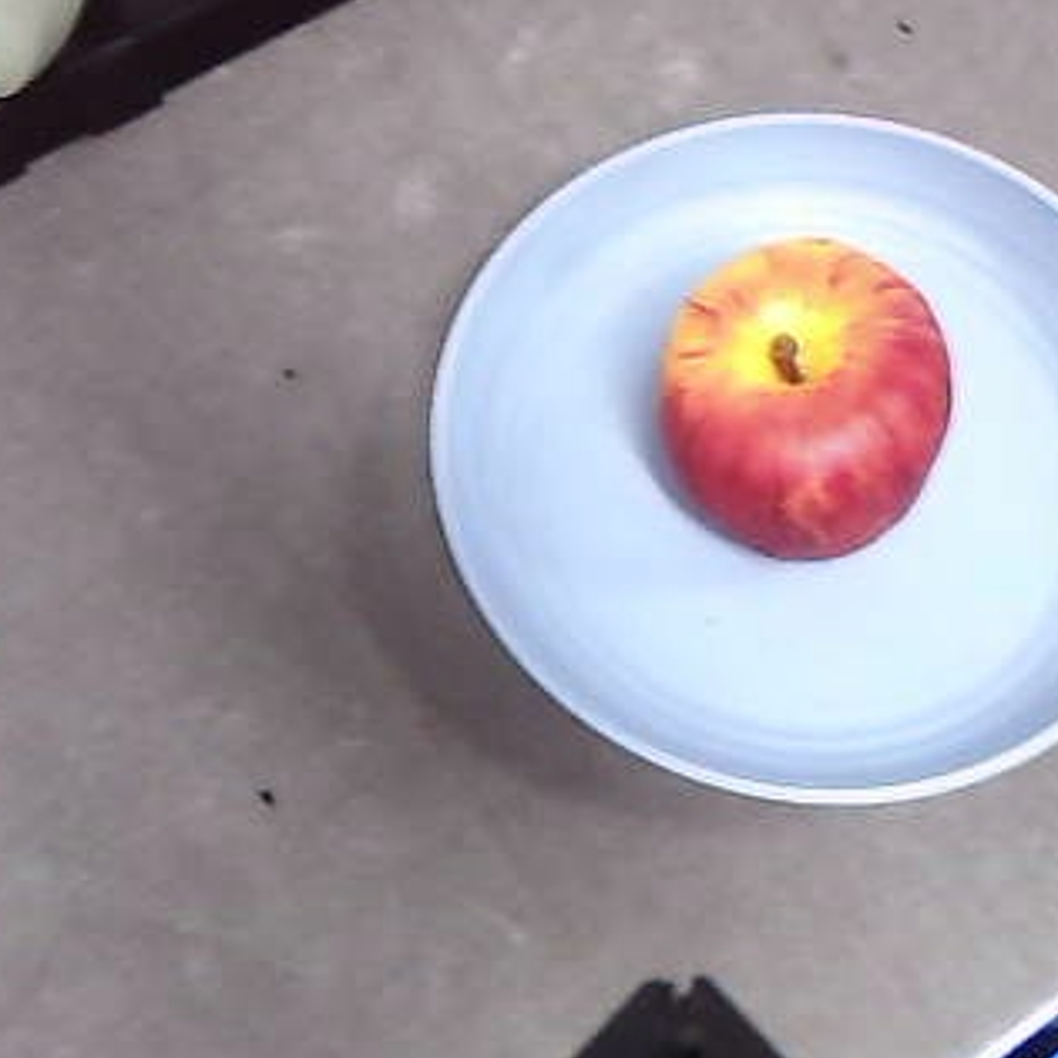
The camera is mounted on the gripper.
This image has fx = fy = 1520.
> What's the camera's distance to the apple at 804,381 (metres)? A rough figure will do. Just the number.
0.38
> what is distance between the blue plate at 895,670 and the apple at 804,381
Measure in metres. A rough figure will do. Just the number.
0.08
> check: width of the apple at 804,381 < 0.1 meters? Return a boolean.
True
